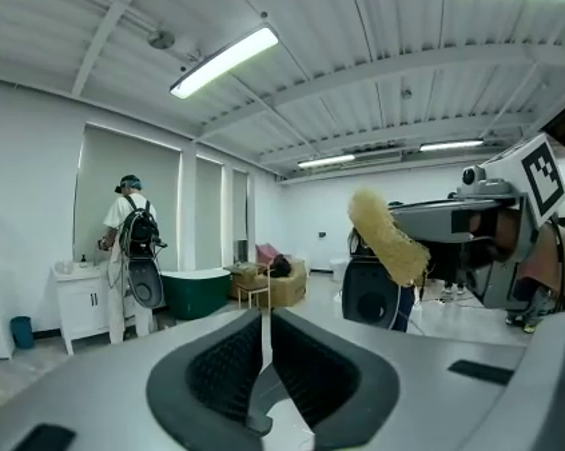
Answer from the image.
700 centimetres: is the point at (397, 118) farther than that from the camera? no
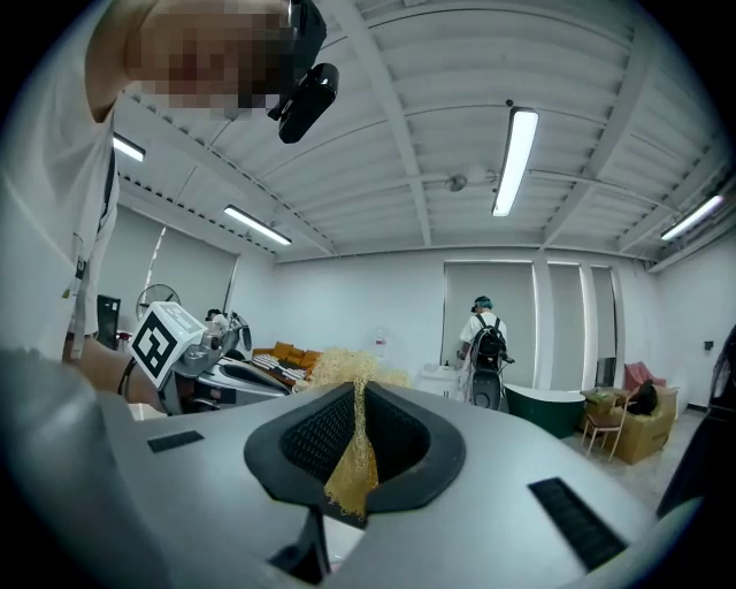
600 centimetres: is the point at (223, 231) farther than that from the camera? no
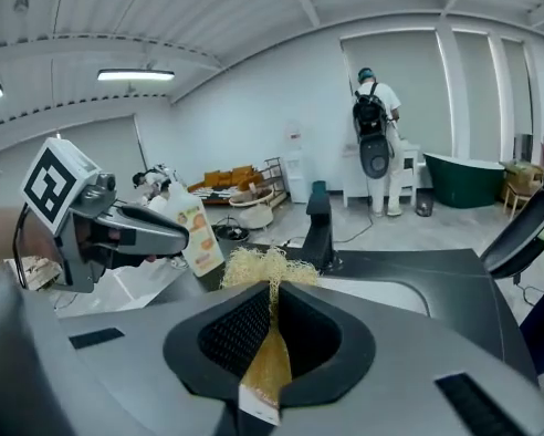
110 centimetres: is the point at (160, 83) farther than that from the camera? yes
